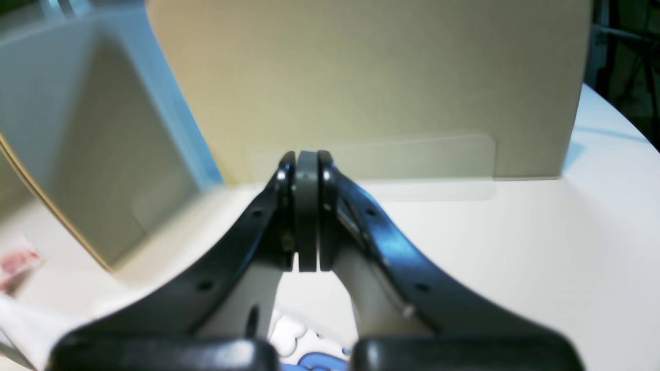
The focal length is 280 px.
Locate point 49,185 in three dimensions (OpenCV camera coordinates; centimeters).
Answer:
(-43.6, 0.0, 43.4)

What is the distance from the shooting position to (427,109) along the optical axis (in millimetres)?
501

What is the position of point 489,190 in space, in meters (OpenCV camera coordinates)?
(0.296, 0.008, 0.525)

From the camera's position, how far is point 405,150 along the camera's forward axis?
1.814 ft

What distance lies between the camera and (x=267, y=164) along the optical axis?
2.144 ft

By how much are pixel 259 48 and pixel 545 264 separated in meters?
0.570

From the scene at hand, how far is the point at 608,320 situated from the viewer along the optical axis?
307 mm

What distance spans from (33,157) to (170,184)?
0.817 feet

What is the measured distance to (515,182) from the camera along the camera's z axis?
20.81 inches

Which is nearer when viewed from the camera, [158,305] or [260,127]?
[158,305]

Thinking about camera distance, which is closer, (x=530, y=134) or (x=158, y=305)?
(x=158, y=305)

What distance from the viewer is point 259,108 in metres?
0.580

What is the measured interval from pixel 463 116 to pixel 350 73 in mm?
210

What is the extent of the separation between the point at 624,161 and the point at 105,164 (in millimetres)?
957

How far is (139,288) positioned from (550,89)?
0.748 meters

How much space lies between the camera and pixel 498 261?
40.2 cm

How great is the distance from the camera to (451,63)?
0.450 meters

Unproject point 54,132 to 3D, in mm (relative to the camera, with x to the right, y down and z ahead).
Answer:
(-437, -85, 443)

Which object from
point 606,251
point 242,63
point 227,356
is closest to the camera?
point 227,356

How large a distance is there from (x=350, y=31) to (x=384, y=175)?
27.8 centimetres

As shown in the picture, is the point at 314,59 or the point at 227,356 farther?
the point at 314,59

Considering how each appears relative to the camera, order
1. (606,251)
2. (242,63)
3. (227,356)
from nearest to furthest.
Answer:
(227,356), (606,251), (242,63)

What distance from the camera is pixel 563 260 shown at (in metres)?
0.381
